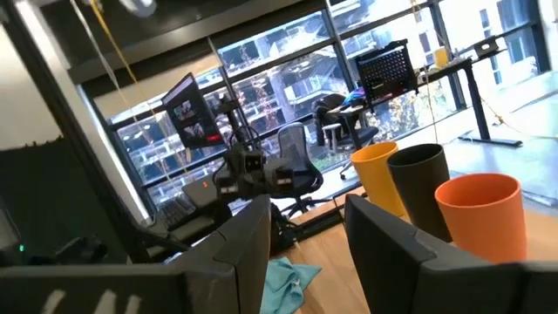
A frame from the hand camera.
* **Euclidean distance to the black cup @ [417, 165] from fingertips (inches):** 12.0
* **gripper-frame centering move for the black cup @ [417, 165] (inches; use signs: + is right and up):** 6.4, -3.2
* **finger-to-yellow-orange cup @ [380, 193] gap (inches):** 16.4
